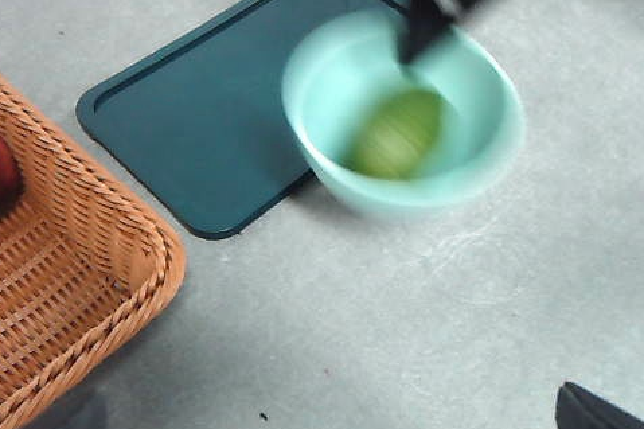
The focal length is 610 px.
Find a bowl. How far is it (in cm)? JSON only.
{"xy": [343, 67], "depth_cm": 36.5}
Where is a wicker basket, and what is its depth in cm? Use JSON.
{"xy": [42, 292], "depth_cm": 36.6}
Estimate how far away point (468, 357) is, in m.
0.362
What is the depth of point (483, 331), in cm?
37.1
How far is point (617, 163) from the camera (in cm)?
44.0
